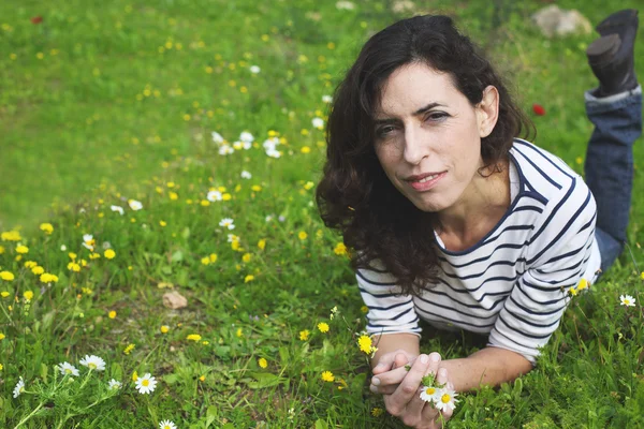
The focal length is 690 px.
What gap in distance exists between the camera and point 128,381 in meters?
2.55

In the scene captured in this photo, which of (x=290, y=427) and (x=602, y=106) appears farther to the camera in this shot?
(x=602, y=106)

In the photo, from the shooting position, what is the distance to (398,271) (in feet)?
8.19

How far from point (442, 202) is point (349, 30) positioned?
5427mm

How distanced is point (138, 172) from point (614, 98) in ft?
9.71

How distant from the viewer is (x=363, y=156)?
7.82ft

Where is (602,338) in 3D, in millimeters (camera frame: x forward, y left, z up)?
(2553, -1037, -458)

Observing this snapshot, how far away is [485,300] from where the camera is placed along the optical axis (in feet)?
8.32

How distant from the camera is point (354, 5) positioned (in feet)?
26.4

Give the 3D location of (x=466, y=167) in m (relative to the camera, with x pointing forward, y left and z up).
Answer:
(2.19, -0.46, 0.15)

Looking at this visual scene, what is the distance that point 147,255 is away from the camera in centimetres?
336

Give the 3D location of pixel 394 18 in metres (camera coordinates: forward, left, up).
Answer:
(6.26, -0.66, 1.77)

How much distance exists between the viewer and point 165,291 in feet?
10.8

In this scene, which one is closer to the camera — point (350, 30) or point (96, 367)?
point (96, 367)

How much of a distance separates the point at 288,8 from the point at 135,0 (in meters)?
1.98

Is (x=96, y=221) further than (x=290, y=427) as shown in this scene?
Yes

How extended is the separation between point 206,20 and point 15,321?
561 centimetres

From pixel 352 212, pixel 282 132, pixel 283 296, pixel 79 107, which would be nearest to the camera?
pixel 352 212

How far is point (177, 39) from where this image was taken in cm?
712

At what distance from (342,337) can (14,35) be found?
18.9ft

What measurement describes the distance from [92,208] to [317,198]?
1519 millimetres

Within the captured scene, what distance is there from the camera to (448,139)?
2123 mm

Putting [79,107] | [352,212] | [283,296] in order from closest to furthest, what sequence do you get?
1. [352,212]
2. [283,296]
3. [79,107]
